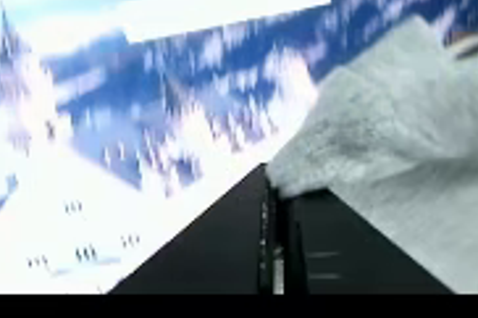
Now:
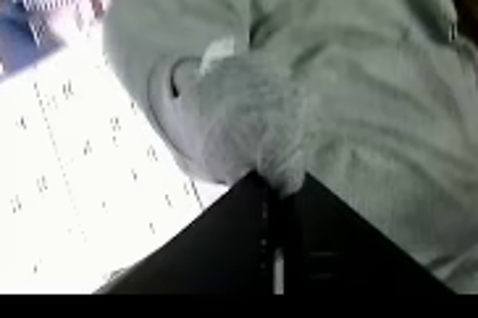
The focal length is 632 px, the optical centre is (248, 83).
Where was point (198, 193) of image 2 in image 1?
hidden
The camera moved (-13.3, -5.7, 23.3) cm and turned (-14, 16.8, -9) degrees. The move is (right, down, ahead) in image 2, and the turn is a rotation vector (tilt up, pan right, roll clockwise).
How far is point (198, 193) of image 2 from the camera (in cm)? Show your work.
In image 1: hidden, so can't triangulate
Depth by eye: about 50.0 cm
